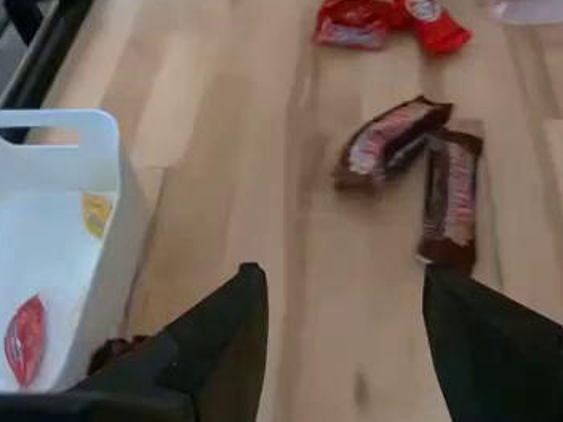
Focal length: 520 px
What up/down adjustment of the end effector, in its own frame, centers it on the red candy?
Down 12.9 centimeters
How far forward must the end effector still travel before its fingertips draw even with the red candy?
About 16.1 centimeters
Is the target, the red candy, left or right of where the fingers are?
Left
